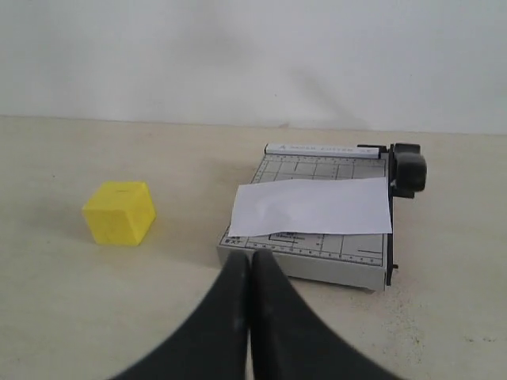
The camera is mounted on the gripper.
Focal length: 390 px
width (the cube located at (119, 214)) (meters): 0.094
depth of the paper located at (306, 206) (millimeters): 466
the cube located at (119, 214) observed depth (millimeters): 480
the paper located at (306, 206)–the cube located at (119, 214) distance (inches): 9.0
